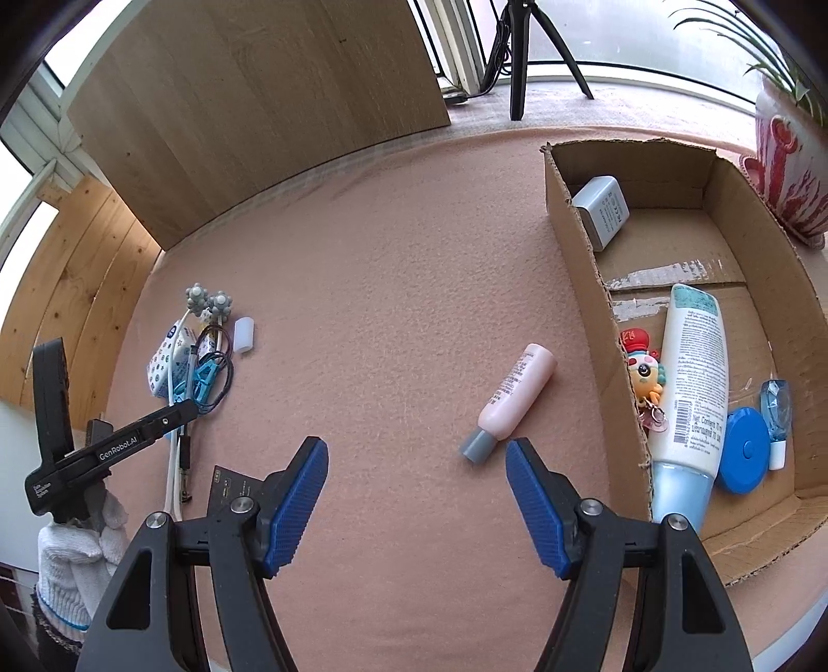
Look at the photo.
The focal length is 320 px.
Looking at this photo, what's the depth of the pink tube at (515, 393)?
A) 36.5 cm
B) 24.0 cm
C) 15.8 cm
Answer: C) 15.8 cm
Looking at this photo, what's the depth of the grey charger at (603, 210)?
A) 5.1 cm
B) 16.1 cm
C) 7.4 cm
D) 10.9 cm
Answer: B) 16.1 cm
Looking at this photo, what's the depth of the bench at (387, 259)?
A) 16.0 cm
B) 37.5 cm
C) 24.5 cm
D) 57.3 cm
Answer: C) 24.5 cm
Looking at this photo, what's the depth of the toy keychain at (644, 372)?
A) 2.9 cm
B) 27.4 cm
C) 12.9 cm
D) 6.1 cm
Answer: C) 12.9 cm
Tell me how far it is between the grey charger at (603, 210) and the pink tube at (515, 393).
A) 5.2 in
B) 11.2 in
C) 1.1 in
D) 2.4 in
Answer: A) 5.2 in
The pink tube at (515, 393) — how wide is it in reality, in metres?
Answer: 0.020 m
